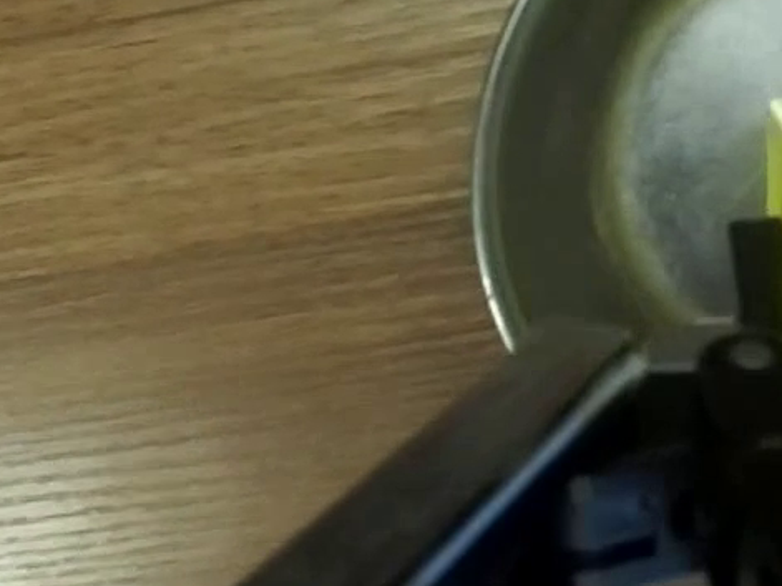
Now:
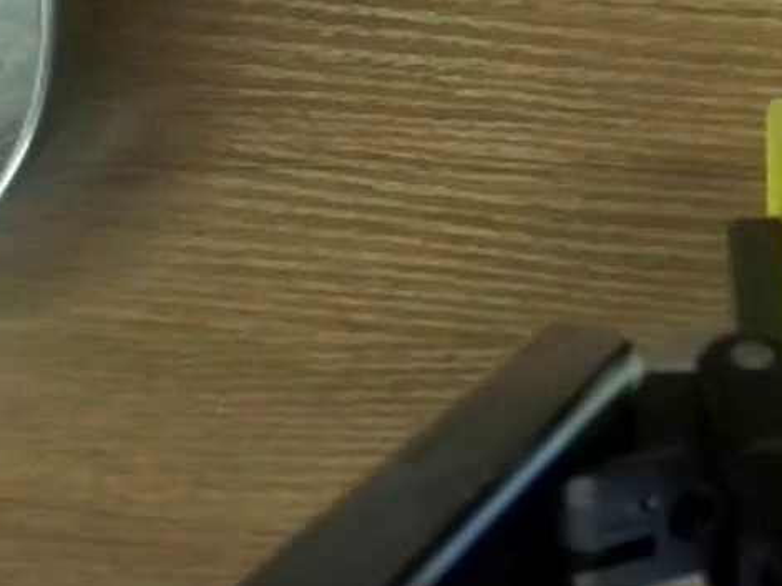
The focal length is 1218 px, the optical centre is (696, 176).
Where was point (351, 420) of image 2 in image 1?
out of view
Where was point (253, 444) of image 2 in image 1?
out of view
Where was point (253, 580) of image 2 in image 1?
on the gripper
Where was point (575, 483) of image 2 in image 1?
on the gripper
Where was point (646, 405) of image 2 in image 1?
on the gripper
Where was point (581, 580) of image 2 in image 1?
on the gripper
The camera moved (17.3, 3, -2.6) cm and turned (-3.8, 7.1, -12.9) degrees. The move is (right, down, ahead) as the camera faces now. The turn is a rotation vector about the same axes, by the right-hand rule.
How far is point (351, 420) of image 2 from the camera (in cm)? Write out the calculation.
Match in image 1: out of view, so can't triangulate
Depth by eye ≈ 28.0 cm
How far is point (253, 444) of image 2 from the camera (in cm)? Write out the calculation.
Match in image 1: out of view, so can't triangulate
Depth by eye ≈ 28.1 cm
